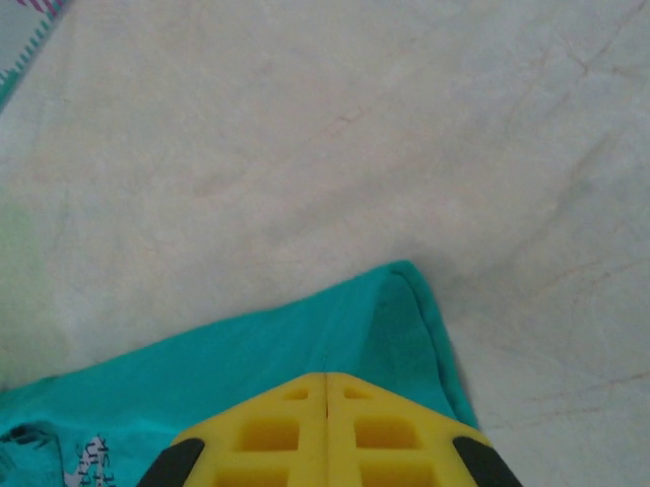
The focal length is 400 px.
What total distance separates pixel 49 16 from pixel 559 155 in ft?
1.348

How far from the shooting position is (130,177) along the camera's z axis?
26.7 cm

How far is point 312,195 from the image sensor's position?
185 millimetres

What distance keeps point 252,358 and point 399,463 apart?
0.158 m

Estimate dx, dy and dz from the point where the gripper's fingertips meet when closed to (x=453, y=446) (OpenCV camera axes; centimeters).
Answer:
(1.9, -0.4, -3.2)

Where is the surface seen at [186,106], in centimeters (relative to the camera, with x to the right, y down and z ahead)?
(-7.8, -8.1, 23.0)

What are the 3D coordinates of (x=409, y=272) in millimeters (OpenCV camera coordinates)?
(36, 11, 160)

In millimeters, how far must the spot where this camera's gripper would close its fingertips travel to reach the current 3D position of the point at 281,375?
105

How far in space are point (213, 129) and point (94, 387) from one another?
22.0 cm

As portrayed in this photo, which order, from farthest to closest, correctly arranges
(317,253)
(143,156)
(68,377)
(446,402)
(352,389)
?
(68,377)
(143,156)
(317,253)
(446,402)
(352,389)

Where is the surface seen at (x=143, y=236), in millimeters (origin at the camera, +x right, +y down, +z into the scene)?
(-117, -5, 263)

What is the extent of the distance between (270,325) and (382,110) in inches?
4.54

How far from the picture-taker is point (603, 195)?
0.124m

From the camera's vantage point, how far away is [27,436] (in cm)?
35.8

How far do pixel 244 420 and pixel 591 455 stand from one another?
12.5 cm

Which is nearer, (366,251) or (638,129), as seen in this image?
(638,129)

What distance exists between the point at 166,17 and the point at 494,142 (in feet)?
0.677

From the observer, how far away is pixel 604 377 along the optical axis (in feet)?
0.415

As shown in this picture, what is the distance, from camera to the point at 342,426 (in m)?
0.068

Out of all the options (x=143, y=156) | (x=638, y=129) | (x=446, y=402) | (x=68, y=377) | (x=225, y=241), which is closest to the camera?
(x=638, y=129)

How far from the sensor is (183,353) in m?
0.242

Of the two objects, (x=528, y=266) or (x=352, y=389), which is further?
(x=528, y=266)

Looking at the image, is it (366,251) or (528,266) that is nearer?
(528,266)

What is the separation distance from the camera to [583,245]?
12.8 cm

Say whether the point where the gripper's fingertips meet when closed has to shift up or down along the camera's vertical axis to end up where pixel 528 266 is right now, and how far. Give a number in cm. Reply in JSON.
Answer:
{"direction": "up", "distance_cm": 2.8}

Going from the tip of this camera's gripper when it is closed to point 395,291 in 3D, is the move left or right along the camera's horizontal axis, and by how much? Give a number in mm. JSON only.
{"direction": "right", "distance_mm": 29}

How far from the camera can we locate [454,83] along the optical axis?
146 mm
